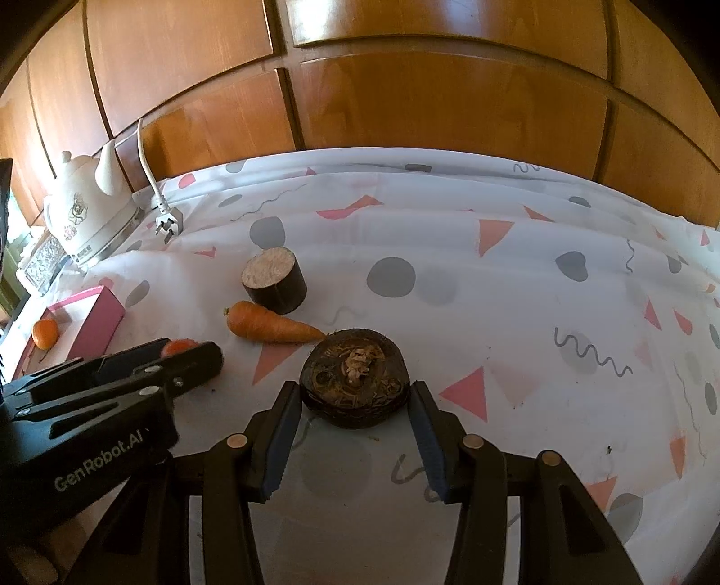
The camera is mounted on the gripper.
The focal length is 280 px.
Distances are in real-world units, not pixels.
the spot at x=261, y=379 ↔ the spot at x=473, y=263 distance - 0.149m
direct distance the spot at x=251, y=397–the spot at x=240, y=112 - 0.344m
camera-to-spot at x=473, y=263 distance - 0.171m
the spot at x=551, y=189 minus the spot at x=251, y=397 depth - 0.094m
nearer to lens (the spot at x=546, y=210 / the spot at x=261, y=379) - the spot at x=261, y=379
